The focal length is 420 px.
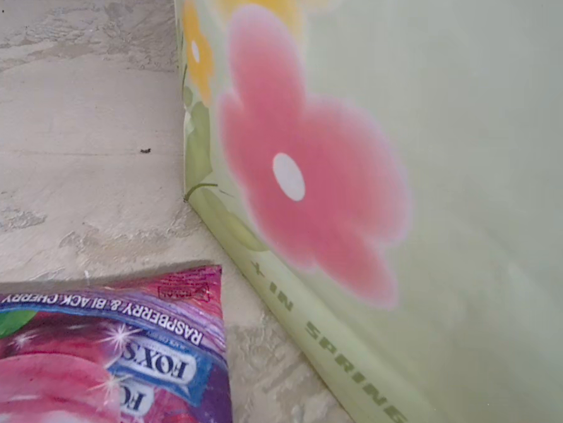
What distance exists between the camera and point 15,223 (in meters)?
0.194

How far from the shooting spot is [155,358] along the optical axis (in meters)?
0.143

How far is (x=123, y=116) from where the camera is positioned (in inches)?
9.94

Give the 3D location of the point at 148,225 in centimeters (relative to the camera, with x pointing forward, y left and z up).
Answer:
(20.7, 6.9, -0.6)

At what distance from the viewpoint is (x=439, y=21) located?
0.068 metres

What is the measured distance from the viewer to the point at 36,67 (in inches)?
10.64

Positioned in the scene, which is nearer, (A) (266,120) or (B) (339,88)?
(B) (339,88)

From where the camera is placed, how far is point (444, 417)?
11.4cm

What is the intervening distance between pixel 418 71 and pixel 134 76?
9.69 inches

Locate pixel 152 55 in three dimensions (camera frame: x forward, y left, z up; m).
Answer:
(0.294, 0.095, 0.106)

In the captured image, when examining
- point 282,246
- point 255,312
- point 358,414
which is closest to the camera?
point 282,246

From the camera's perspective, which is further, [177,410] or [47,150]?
[47,150]

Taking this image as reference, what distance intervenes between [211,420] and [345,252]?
0.073 m

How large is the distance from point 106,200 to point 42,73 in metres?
0.123

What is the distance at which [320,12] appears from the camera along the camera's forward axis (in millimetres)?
81

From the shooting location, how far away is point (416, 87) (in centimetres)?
7.6

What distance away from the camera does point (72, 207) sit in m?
0.206

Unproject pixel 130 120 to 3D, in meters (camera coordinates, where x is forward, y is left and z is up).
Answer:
(0.251, 0.095, 0.053)

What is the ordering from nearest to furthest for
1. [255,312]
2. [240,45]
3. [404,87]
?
[404,87], [240,45], [255,312]

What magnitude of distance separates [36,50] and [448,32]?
1.006ft

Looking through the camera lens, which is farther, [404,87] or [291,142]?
[291,142]

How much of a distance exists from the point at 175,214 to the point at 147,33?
169 millimetres
